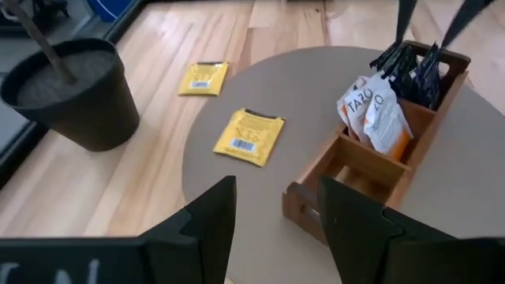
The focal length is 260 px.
### Tell me how far into the scene the yellow sachet seen at [246, 142] sits, measured from the camera. A rough figure will do.
about 12 inches

### What depth does the camera see the wooden tray at? A rough figure will do.
about 10 inches

### Quick one: is the yellow sachet seen at [246, 142] under 3.3 inches wide? Answer yes or no.
yes

